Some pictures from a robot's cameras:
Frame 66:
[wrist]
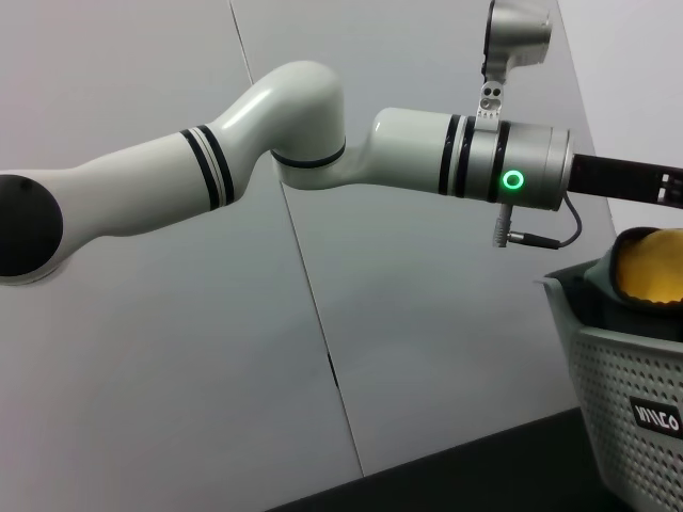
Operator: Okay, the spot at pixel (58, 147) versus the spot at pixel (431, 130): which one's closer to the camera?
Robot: spot at pixel (431, 130)
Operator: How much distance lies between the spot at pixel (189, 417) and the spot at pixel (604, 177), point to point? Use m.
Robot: 0.517
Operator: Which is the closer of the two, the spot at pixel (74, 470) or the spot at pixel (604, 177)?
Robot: spot at pixel (604, 177)
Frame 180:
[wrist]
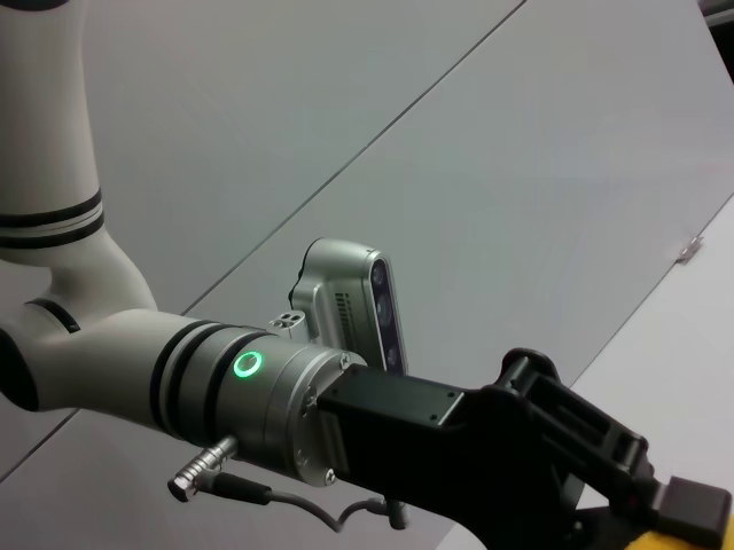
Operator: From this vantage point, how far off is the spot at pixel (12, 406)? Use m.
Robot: 0.594
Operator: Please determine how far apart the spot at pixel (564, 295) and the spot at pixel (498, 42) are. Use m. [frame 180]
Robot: 0.301
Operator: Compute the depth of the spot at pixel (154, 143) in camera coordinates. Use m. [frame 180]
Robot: 0.615
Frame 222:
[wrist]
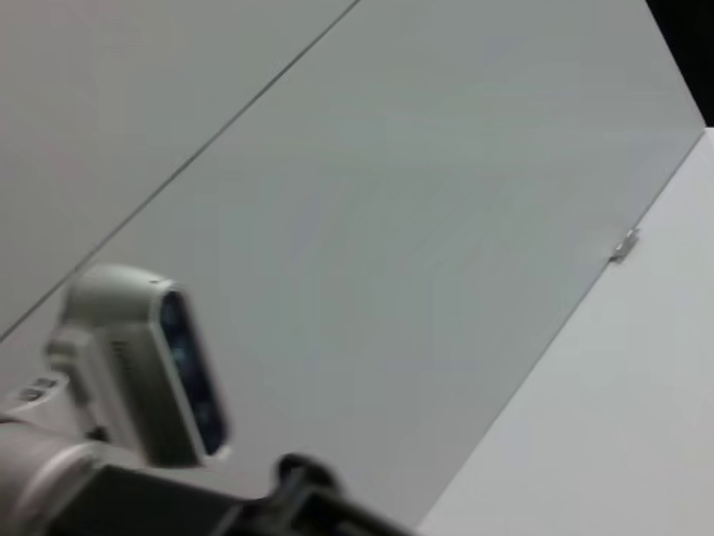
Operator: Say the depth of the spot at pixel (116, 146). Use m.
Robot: 0.676
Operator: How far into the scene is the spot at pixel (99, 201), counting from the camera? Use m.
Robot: 0.676
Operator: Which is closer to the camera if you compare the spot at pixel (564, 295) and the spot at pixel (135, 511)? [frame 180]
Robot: spot at pixel (135, 511)
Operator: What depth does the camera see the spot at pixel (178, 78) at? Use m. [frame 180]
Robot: 0.613
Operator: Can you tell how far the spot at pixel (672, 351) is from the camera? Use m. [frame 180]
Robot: 0.797
